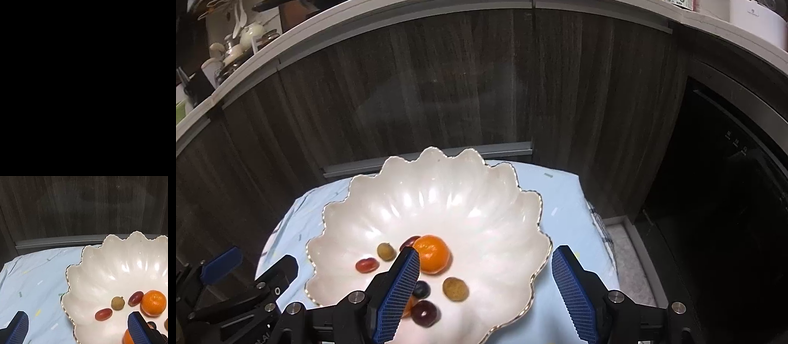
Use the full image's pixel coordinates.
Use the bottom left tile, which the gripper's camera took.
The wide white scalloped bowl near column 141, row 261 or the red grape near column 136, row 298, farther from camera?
The wide white scalloped bowl
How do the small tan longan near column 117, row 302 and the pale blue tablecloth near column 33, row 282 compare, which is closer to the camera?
The small tan longan
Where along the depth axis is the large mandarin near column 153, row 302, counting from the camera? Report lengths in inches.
9.3 in
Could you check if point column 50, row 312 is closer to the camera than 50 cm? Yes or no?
Yes
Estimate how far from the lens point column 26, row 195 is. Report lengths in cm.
44.7 cm
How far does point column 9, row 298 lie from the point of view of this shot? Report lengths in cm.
30.0 cm
